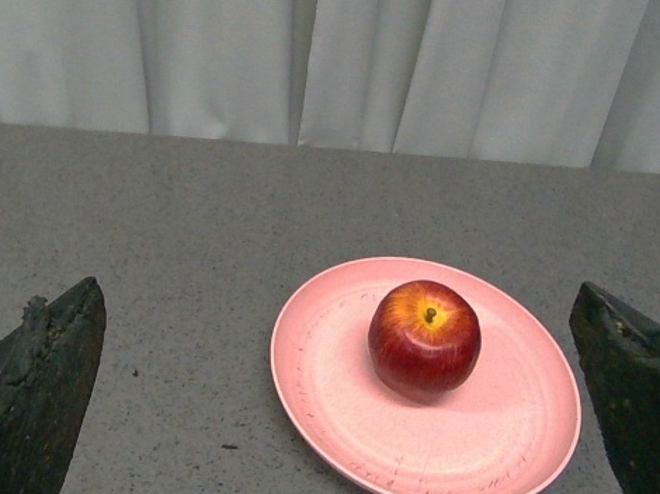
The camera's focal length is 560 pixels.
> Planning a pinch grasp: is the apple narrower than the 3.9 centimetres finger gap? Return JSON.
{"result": false}
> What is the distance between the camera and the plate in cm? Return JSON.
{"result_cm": 38.2}
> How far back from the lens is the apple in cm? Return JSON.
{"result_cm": 38.0}
